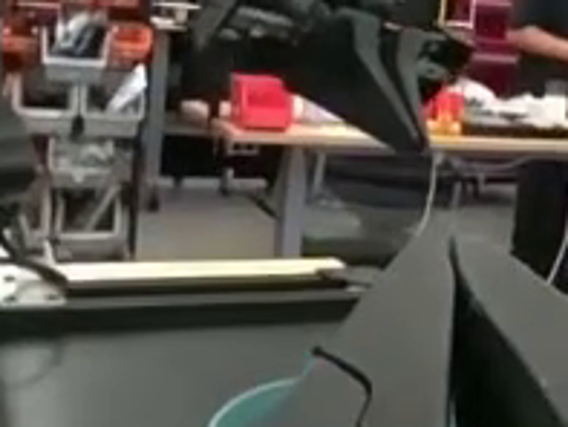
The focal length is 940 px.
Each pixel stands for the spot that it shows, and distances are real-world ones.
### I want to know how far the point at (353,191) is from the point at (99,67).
around 1003 millimetres

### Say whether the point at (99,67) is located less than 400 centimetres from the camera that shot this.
yes

